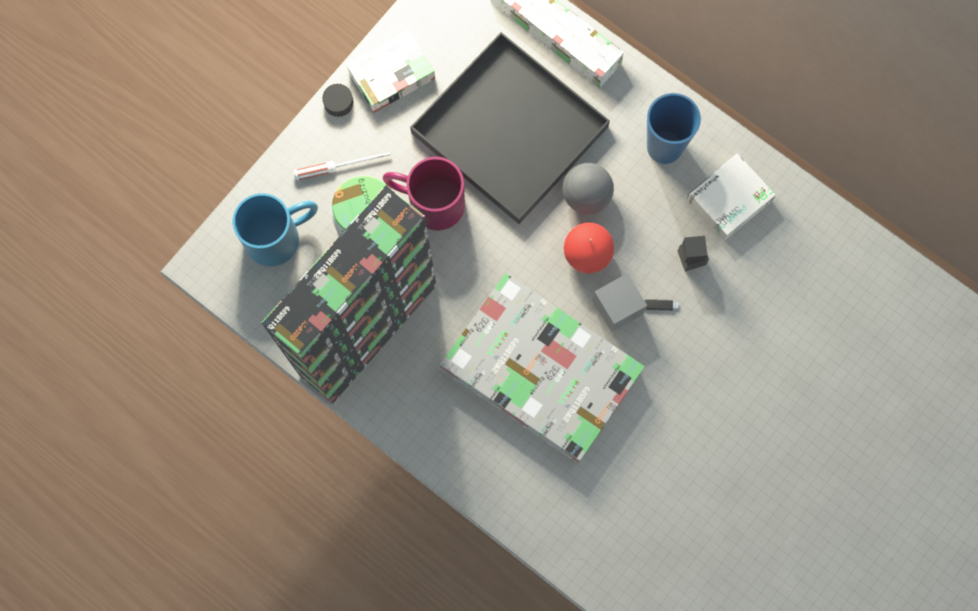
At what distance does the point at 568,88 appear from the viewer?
6.254 feet

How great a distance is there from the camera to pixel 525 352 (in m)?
1.812

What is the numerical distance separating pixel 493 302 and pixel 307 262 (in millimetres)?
253

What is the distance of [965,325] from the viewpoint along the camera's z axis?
184.9 centimetres

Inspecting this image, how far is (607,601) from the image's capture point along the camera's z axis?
1770mm

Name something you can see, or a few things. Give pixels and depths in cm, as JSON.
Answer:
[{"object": "block", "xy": [619, 302], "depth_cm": 181.0}, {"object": "cube", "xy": [694, 249], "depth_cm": 181.8}]

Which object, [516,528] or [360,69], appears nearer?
[516,528]

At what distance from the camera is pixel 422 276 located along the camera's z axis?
176.3 cm

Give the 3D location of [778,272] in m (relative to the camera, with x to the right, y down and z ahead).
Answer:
(0.376, -0.043, 1.867)

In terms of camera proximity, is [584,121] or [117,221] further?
[117,221]

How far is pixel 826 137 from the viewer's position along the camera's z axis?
7.947 ft

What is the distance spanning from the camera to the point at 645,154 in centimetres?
190.7

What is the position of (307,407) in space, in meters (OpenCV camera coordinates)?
(-0.310, 0.174, 2.454)

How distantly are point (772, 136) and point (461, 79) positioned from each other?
840mm

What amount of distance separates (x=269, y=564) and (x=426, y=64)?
93.7 cm

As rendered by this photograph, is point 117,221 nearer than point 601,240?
No

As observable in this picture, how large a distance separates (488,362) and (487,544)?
67.2 centimetres

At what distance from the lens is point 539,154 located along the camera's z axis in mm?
1905
